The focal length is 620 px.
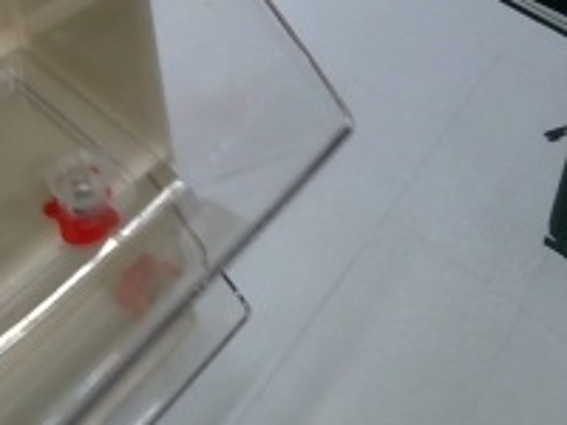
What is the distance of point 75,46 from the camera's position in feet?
0.694

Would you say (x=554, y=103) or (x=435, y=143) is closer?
(x=435, y=143)

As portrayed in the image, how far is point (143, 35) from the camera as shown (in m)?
0.188

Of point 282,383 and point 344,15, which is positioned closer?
point 282,383

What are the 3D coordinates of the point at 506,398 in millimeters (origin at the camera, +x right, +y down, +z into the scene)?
(116, 97, 347)

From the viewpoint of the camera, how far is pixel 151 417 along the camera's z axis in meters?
0.299

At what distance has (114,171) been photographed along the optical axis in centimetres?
21.1

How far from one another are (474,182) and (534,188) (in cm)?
4.1

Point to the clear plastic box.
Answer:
[177,114]

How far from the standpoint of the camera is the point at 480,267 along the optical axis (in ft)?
1.261

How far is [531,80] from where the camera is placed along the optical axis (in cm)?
47.6

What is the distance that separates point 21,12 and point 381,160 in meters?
0.252

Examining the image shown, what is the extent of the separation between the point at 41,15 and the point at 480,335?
284 mm

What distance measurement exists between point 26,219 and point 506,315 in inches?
11.04

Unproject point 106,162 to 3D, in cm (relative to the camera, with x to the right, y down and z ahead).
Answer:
(-6.3, -1.7, 21.1)

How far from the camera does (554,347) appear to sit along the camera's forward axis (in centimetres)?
37.0

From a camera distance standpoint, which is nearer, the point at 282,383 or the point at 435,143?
the point at 282,383

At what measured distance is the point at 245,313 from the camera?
33.4 centimetres
